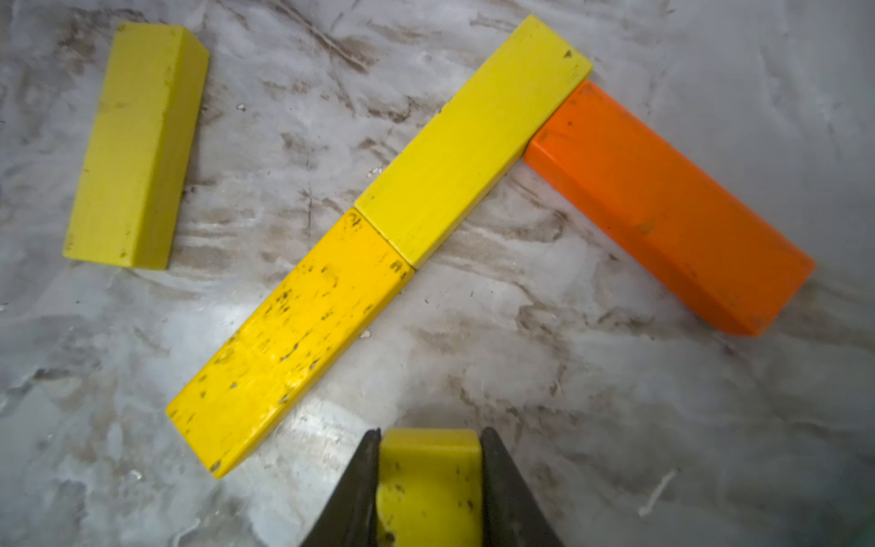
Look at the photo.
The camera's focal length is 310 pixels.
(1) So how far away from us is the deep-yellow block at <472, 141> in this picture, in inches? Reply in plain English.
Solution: The distance from the camera to the deep-yellow block at <472, 141> is 4.1 inches.
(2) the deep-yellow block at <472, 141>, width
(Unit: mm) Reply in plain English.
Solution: The physical width of the deep-yellow block at <472, 141> comes out to 30 millimeters.
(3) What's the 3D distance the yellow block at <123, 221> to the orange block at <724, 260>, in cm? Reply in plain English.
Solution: Going straight from the yellow block at <123, 221> to the orange block at <724, 260> covers 20.5 centimeters.
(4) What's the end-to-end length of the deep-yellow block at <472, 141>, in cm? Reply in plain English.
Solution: The object referred to as the deep-yellow block at <472, 141> is roughly 8.8 centimeters long.
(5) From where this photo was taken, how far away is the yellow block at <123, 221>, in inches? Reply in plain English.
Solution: From the viewpoint of this photo, the yellow block at <123, 221> is 4.4 inches away.
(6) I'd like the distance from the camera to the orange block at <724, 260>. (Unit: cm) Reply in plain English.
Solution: The orange block at <724, 260> sits 9.5 centimeters from the camera.
